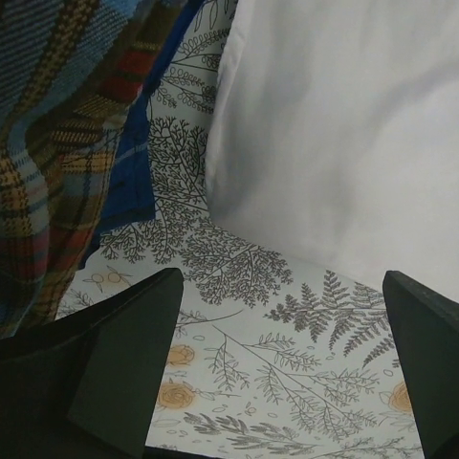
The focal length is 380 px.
- Would the gripper fingertips undershoot the white fabric at (412, 138) given a forward move of 2 in? Reply YES or NO.
- YES.
- Does the plaid shirt at (70, 61) show up to the left of the hand in the frame? Reply YES or NO.
- YES.
- Quick check: is the white fabric at (412, 138) left or right of the hand in the frame?
- Right.
- Thinking about the white fabric at (412, 138), would the plaid shirt at (70, 61) need to go farther away from the camera or closer to the camera to end up in the same spot?
- Farther.
